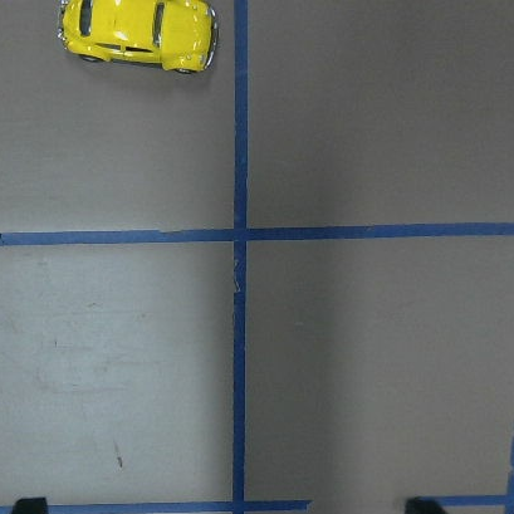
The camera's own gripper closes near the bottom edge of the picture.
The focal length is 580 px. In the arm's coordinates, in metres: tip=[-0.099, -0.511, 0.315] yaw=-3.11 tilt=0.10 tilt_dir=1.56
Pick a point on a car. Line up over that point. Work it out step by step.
Car: pixel (169, 34)
Spot straight below the gripper: (193, 294)
Gap right in the image ~ -0.017 m
Gap up in the image ~ 0.193 m
Image right, in the arm's axes = (cos(yaw), sin(yaw)) = (cos(-3.11), sin(-3.11)) = (-1.000, -0.032)
Image up, in the arm's axes = (-sin(yaw), cos(yaw)) = (0.032, -1.000)
Move = gap right * image right + gap up * image up = -0.017 * (-1.000, -0.032) + 0.193 * (0.032, -1.000) = (0.023, -0.192) m
Target = tip + move = (-0.099, -0.511) + (0.023, -0.192) = (-0.076, -0.703) m
Distance to move = sqrt(0.023**2 + (-0.192)**2) = 0.193 m
Lined up before moving (within 0.02 m)? 0.193 >= 0.02, so no
